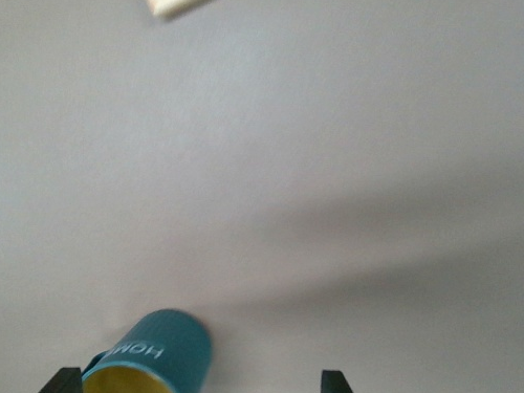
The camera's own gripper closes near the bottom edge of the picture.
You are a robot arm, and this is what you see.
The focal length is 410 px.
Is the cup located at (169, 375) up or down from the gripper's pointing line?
down
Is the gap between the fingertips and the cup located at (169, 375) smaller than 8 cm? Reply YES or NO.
NO
